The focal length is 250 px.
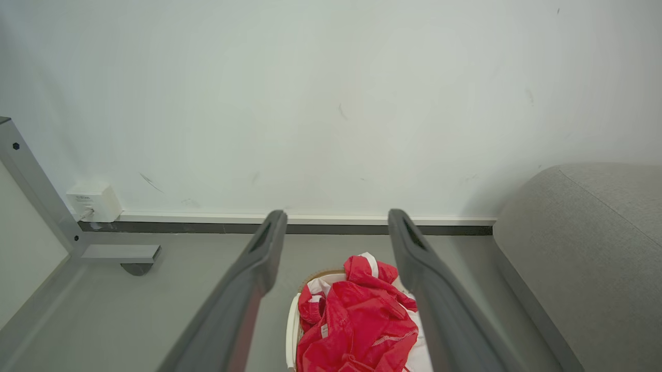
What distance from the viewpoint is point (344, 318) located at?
42.8 cm

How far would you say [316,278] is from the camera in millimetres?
474

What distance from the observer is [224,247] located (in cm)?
71.6

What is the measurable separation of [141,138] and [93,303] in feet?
1.312

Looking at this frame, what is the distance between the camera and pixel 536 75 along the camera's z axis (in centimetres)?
54.7

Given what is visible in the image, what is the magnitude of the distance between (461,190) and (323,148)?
421 millimetres

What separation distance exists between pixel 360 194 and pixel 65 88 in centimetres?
71.6

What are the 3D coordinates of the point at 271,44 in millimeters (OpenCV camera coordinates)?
(-121, -298, 487)

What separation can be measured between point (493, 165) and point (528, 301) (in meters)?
0.349

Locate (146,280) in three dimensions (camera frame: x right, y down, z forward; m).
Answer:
(-0.464, 0.210, 0.612)

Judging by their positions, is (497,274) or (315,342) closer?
(315,342)

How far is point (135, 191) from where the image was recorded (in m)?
0.661

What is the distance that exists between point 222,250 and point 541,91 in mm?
898

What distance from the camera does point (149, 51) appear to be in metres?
0.479

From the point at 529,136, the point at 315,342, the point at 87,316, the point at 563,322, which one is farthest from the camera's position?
the point at 529,136

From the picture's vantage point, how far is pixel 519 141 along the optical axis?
2.108 ft

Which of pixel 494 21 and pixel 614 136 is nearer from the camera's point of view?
pixel 494 21

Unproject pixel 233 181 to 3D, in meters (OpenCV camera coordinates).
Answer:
(-0.262, -0.042, 0.663)

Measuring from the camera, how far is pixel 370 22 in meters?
0.475

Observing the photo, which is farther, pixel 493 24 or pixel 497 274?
pixel 497 274

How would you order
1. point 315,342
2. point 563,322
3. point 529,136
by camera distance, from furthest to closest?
point 529,136 → point 563,322 → point 315,342

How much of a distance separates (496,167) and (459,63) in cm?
31.6

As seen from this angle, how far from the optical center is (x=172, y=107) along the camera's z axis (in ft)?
1.787
